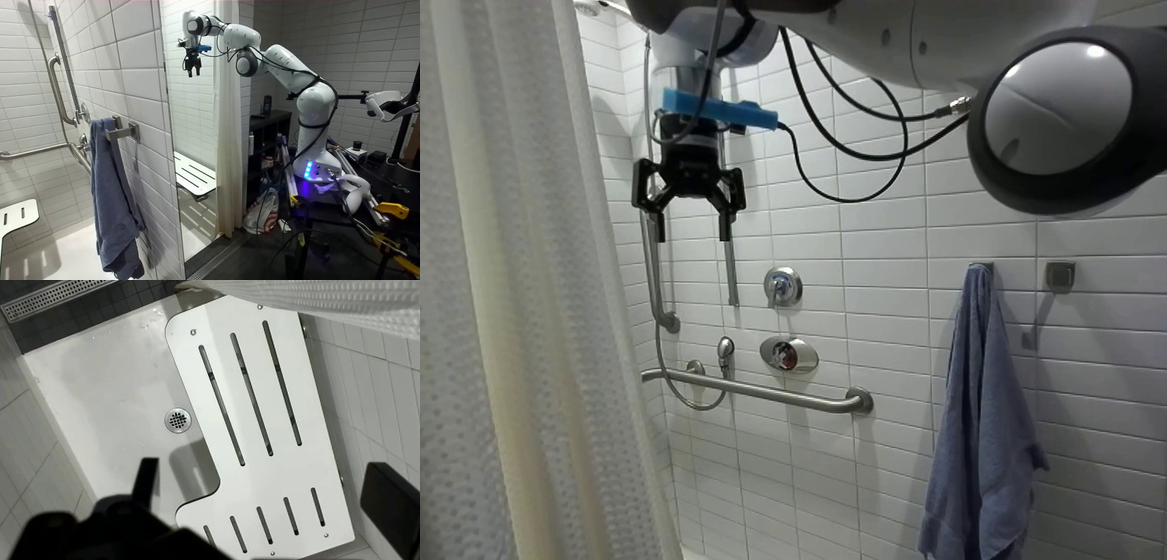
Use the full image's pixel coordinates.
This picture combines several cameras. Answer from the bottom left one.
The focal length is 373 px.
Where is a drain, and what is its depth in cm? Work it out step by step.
Location: (177, 421)
Endpoints: (177, 407), (177, 432)
Size in the image = 432 - 407 = 25 px
Actual size ≈ 11.0 cm
Depth = focal length · actual size / size in the image = 373 · 11.0 / 25 = 164.1 cm
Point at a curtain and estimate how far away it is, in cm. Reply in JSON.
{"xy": [376, 291], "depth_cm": 29.4}
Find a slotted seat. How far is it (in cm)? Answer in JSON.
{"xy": [282, 464], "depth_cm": 108.9}
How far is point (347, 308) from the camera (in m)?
0.34
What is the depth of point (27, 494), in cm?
113.2
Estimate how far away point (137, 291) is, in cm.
141.8
